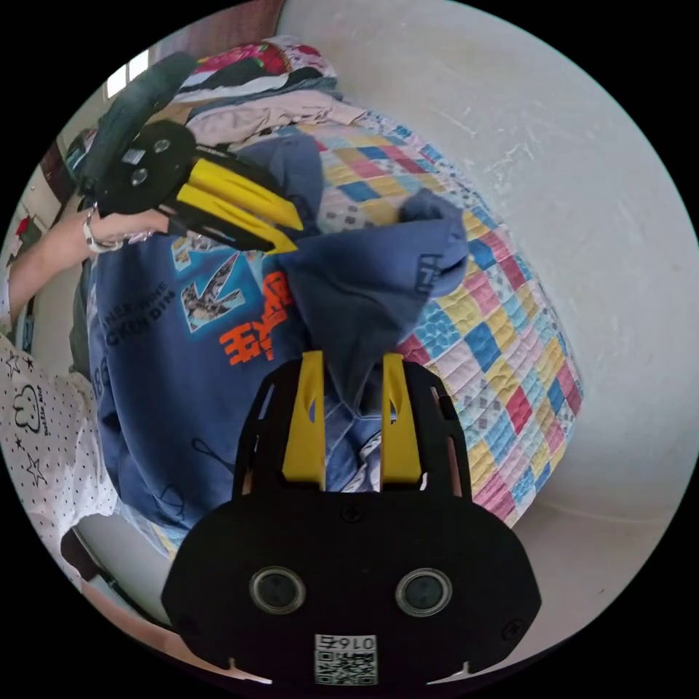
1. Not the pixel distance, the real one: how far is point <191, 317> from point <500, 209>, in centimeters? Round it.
65 cm
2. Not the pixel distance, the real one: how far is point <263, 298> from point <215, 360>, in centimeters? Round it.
9 cm
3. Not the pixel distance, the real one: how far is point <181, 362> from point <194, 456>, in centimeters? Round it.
11 cm
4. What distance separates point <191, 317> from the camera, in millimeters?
200 mm
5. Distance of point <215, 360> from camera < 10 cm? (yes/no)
no
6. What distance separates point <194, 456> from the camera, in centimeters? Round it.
17 cm
